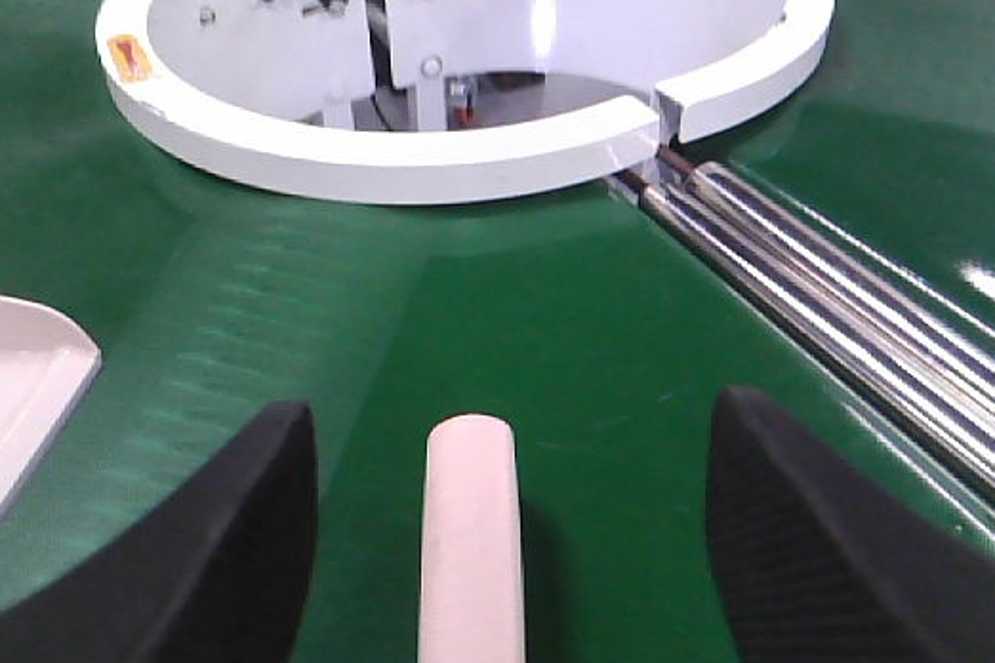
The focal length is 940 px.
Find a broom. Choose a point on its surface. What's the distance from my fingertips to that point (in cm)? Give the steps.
Where the fingertips would meet: pixel (508, 462), depth ≈ 12.0 cm
Broom: pixel (471, 566), depth ≈ 35.7 cm
Forward = object depth - fingertip depth = 35.7 - 12.0 = 23.7 cm
Right of the fingertips ≈ -1.4 cm
Down from the fingertips ≈ 9.8 cm
Distance = sqrt(forward^2 + right^2 + down^2) = sqrt(23.7^2 + (-1.4)^2 + 9.8^2) = 25.7 cm
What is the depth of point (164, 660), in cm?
7.0
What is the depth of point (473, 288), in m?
0.569
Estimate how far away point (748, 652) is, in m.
0.115
